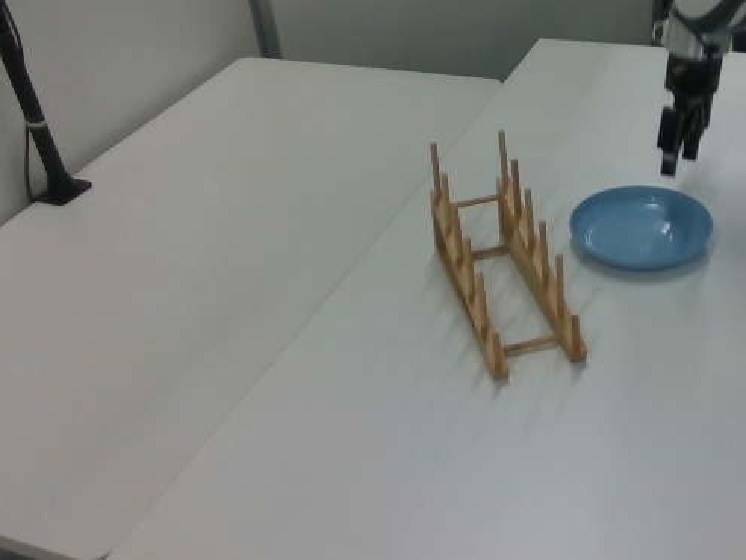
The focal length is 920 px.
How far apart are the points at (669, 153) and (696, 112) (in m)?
0.069
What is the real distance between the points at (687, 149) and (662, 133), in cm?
12.6
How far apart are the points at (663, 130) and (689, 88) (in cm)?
6.8
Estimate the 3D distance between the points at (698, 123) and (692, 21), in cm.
24.6
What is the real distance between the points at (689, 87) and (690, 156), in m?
0.146
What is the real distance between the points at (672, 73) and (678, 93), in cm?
2.9
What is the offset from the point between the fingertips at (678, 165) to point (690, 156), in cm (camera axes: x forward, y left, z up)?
3.1, -2.5, 1.8
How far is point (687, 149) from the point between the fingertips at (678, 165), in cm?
4.6
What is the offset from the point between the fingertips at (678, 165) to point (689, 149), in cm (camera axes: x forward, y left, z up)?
2.8, -2.2, 2.9
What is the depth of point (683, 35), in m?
1.249
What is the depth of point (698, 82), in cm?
127.4
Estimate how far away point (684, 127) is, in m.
1.316
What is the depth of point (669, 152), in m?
1.306
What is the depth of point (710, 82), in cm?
127.8
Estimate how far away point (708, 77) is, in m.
1.274
